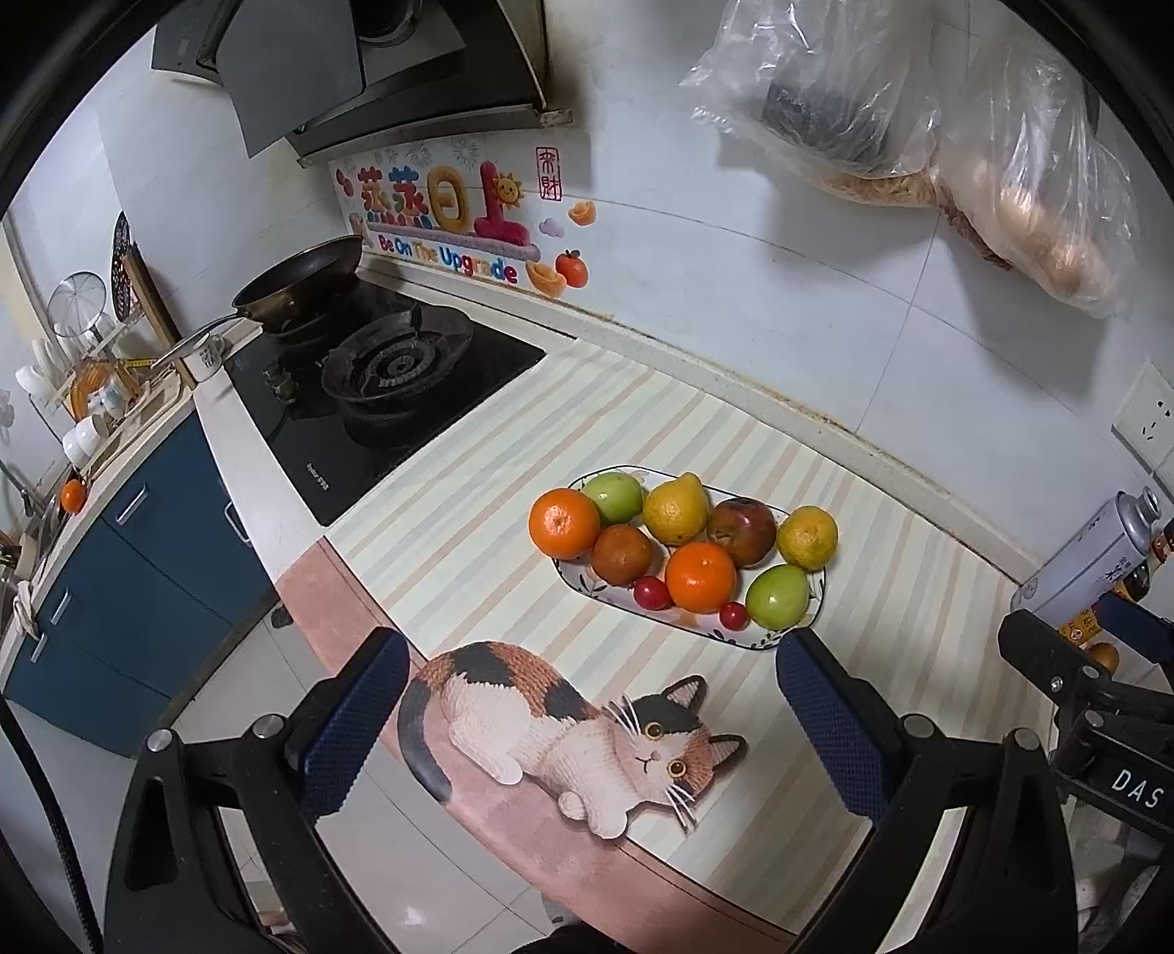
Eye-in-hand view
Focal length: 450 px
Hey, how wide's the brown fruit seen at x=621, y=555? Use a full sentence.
A gripper closing on the brown fruit seen at x=621, y=555 needs an opening of about 5 cm.
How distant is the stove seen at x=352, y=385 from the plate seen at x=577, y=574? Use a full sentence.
Going straight from the plate seen at x=577, y=574 to the stove seen at x=352, y=385 covers 46 cm.
